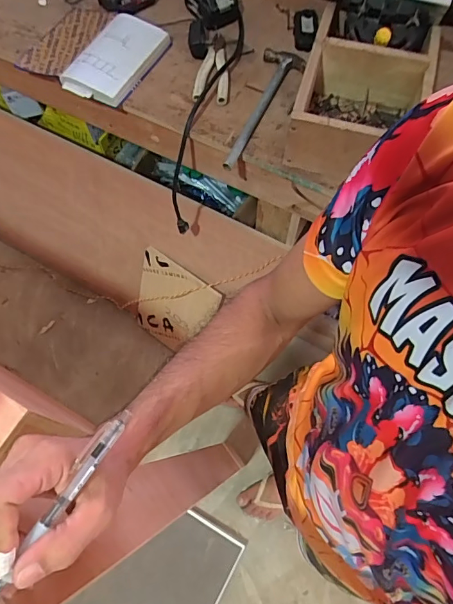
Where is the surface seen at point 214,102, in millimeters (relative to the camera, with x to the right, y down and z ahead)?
(-24, -395, 864)

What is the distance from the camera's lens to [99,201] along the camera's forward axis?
1.318 metres

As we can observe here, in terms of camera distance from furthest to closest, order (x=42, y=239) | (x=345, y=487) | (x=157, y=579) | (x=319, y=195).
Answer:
(x=42, y=239), (x=157, y=579), (x=319, y=195), (x=345, y=487)

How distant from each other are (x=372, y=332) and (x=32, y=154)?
1.296m

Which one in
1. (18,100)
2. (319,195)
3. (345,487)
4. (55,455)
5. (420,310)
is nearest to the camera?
(420,310)

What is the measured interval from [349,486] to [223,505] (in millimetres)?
1093

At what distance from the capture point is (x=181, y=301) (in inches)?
52.30

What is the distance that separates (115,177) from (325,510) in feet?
3.400

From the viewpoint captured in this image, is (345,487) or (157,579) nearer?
(345,487)

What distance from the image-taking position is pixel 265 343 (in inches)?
18.60

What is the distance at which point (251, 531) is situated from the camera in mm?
1324

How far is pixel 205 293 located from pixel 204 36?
0.643 metres

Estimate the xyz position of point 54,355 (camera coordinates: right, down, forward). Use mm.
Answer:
(-611, 191, 1552)

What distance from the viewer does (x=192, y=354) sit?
444mm

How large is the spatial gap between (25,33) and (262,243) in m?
0.714

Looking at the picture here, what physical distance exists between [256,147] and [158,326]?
0.846m

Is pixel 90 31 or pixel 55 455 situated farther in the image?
pixel 90 31

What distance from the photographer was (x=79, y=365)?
1535 millimetres

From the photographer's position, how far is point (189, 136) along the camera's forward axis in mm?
872

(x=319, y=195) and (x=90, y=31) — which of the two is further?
(x=90, y=31)

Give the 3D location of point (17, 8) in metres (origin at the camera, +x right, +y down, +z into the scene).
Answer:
(-0.484, -0.678, 1.008)

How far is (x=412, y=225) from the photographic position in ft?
0.910

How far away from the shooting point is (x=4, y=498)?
0.884 ft
